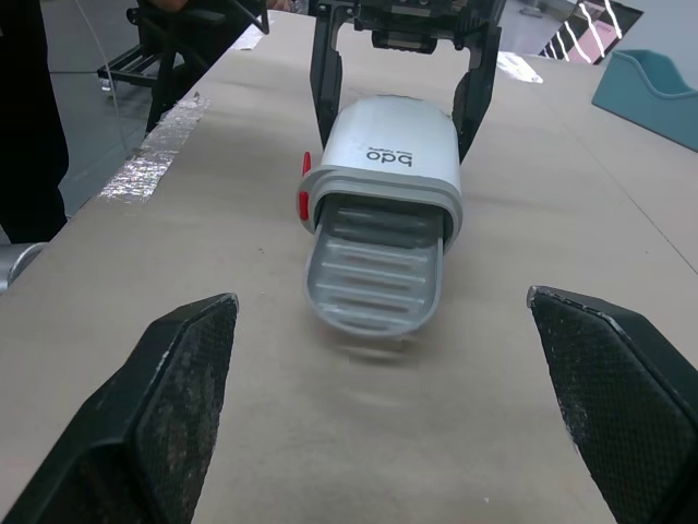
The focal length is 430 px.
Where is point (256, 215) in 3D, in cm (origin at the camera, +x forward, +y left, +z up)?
(25.0, 5.5, 2.8)

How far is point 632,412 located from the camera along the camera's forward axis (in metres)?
0.065

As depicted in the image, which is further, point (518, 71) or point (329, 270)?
point (518, 71)

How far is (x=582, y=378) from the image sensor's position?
7.8 centimetres

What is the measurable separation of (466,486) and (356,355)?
0.064m

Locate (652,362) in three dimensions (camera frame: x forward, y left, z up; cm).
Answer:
(6.2, -4.4, -1.5)

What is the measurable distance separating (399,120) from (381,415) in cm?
13.0

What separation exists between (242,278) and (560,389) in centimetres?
15.4

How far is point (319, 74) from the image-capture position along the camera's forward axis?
0.697 ft

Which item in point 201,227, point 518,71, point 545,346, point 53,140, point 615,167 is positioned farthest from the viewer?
point 53,140

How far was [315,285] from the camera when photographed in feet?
0.563

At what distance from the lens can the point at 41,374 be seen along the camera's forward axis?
0.505 feet

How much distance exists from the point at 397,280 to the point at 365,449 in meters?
0.064

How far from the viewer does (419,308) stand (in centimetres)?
16.8

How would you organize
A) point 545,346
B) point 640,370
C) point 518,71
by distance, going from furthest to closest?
1. point 518,71
2. point 545,346
3. point 640,370

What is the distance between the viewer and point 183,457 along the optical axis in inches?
2.68

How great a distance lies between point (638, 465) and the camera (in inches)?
2.51

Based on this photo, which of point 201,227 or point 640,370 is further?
point 201,227

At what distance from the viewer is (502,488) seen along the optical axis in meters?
0.146

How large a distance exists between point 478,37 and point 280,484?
0.711 feet

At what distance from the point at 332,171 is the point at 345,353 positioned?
7.5cm

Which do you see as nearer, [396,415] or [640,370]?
[640,370]

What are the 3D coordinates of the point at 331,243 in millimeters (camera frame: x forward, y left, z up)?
(180, 9, 8)
